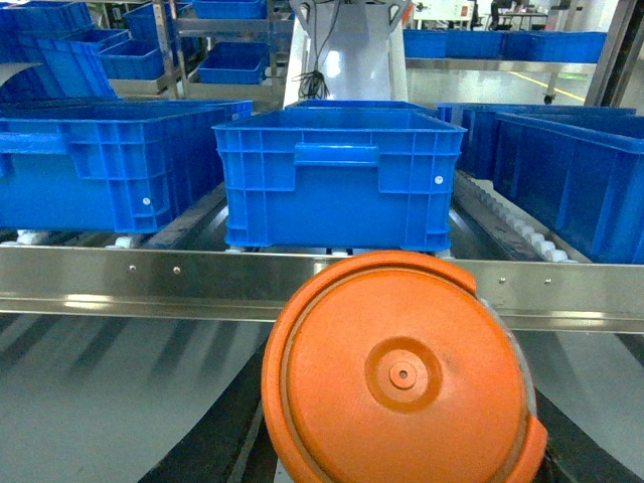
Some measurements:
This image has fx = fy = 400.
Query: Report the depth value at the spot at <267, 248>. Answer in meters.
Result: 0.610 m
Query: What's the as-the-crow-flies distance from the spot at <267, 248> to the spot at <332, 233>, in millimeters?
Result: 111 mm
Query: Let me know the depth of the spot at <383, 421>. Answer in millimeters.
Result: 64 mm
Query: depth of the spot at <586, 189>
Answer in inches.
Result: 22.8 in
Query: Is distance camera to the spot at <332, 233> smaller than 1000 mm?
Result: Yep
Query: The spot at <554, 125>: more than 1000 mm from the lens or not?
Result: Nope
